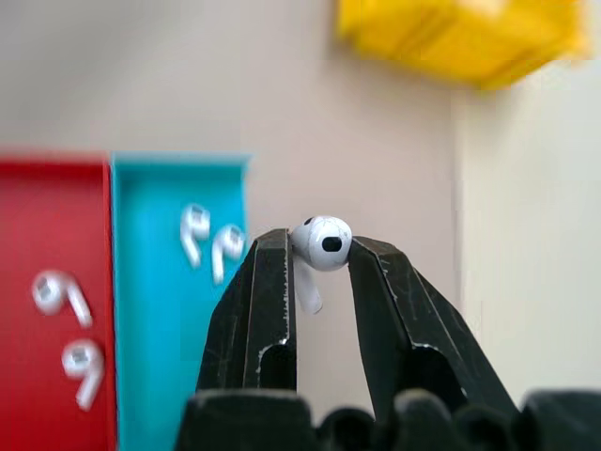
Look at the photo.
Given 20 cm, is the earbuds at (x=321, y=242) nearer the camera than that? Yes
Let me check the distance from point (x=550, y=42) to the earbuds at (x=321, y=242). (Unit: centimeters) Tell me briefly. Roughly 24.8 cm in a straight line.
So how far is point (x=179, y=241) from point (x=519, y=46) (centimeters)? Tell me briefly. Estimated: 25.0 cm.
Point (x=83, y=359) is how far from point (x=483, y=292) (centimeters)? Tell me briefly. Somewhere around 28.2 cm.
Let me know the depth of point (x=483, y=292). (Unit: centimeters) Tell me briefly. 29.4 cm or so.
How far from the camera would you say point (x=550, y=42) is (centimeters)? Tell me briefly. Looks like 23.8 cm.
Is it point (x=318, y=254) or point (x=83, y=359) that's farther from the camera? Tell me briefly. The farther one is point (x=83, y=359).
